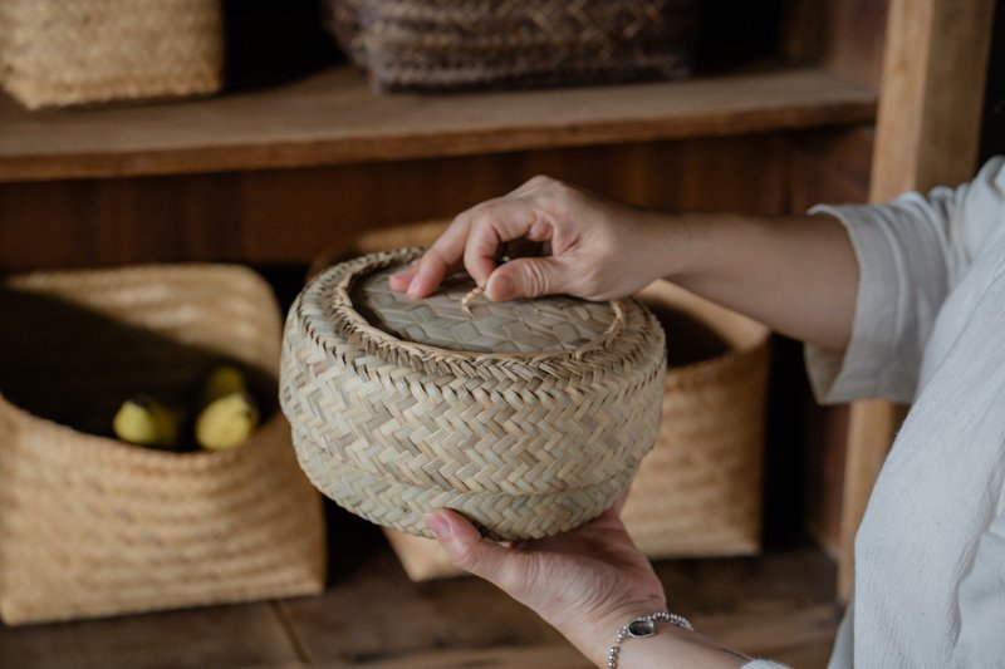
Query: Find the depth of the spot at column 521, row 222. [meters]
Result: 1.089m
Query: Find the depth of the basket rim near column 442, row 358. [meters]
Result: 1.012m
Query: Find the depth of the lid of woven basket near column 480, row 316. [meters]
Result: 1.054m
Query: Find the depth of the yellow-green fruit near column 146, row 423. [meters]
Result: 1.456m
